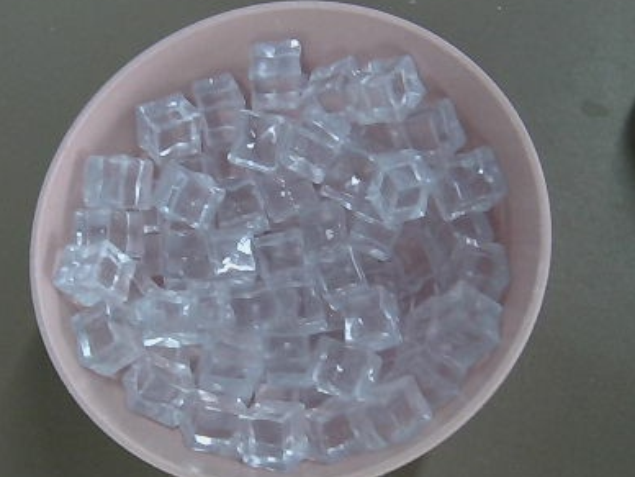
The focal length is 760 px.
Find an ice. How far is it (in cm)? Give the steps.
Location: (169, 123)
Edges: (136, 135), (201, 120)
Size in pixels = √((201 - 136)² + (135 - 120)²) = 67 px
True size ≈ 3.0 cm
Depth = focal length × true size / size in pixels = 760 × 3.0 / 67 = 34.0 cm
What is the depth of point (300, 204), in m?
0.334
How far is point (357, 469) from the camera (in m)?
0.267
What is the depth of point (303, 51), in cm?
32.7
